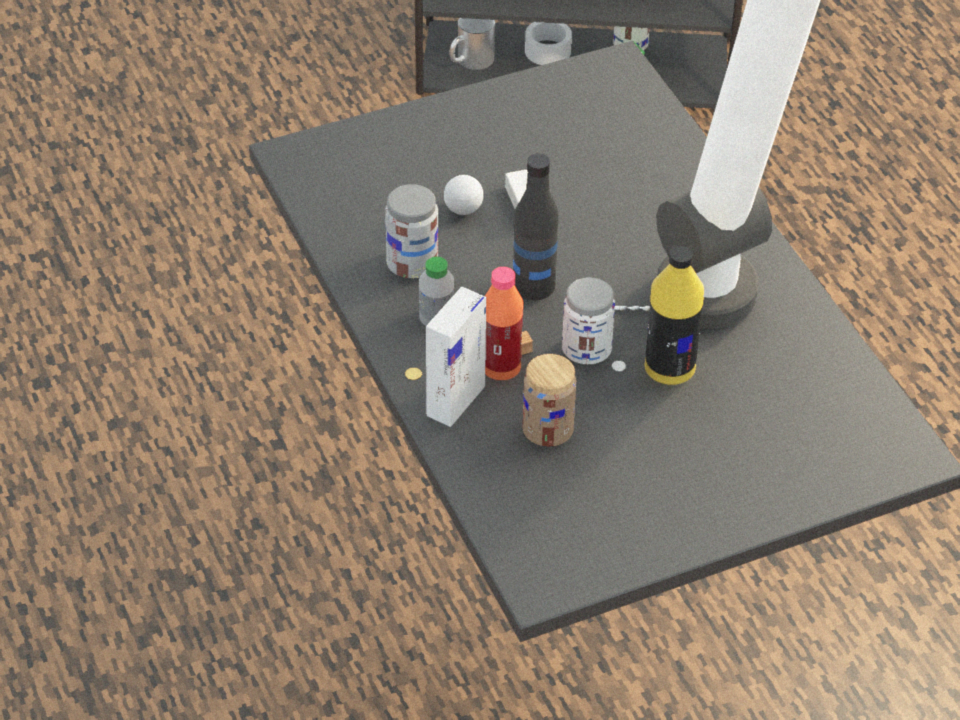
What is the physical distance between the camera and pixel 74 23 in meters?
5.007

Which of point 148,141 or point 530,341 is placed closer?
point 530,341

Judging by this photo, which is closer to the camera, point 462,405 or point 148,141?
point 462,405

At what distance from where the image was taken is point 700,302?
9.824ft

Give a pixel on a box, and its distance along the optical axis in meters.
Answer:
(455,356), 2.943 meters

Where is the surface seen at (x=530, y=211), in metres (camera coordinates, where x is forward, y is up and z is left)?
(3.085, 0.200, -0.068)

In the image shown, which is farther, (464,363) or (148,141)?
(148,141)

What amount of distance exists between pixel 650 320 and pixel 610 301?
0.059 metres

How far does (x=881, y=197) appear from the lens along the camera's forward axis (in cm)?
463.9

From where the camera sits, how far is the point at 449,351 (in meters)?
2.924

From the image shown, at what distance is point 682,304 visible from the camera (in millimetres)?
2978

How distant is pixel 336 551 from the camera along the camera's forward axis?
398.9 cm

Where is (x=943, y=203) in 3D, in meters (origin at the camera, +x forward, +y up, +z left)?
(4.628, 0.316, -0.935)

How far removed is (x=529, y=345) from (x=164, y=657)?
3.491 feet

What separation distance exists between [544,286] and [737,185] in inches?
13.43

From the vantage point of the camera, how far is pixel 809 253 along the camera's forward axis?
14.839 ft

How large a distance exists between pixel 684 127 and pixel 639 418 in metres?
0.602

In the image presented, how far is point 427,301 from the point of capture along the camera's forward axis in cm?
311.9

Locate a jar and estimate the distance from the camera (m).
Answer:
(411, 230), 3.147 m
